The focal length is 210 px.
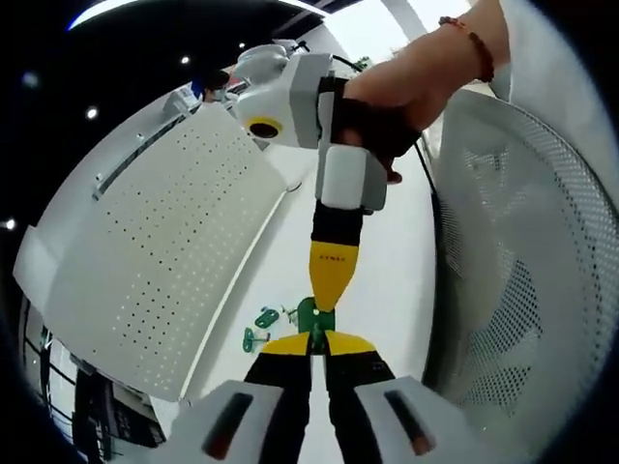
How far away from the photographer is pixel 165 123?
176.4 cm

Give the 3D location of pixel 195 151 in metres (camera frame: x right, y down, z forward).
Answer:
(-0.285, -0.206, 0.404)

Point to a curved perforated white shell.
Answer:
(522,280)

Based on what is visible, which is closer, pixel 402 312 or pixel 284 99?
pixel 284 99

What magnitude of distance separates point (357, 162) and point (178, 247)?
41.3 cm

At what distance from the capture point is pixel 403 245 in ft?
0.893

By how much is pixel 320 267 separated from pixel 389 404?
79 mm

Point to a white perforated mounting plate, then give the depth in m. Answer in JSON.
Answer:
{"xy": [145, 261], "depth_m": 0.300}

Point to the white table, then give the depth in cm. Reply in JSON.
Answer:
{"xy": [387, 280], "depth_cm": 25.2}

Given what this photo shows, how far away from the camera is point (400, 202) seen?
327mm

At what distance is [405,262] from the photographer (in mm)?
253

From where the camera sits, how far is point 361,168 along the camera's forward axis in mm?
94

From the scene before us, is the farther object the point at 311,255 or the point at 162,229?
the point at 162,229

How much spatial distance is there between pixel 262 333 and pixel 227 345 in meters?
0.098

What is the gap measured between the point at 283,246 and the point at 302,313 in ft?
1.040

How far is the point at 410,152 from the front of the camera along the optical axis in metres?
0.407

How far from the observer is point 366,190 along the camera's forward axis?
9.9cm

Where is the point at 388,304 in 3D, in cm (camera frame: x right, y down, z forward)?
(9.1, 8.3, 23.0)

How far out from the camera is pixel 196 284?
387 millimetres

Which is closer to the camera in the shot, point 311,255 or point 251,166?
point 311,255
